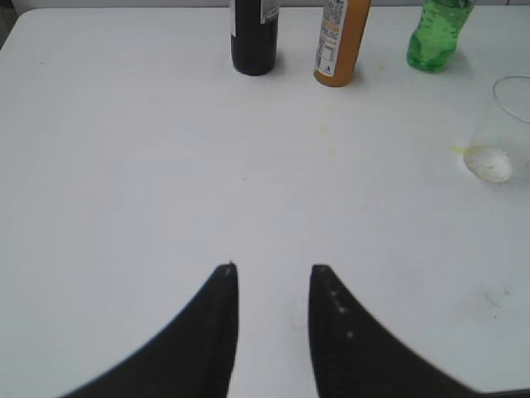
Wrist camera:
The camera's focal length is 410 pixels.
**The bottle at (344, 16) is on the left or the right of the end effector?**
Right.

**Wrist camera view: which way, up or down, to aim the gripper at the bottle at (344, 16)?**
Up.

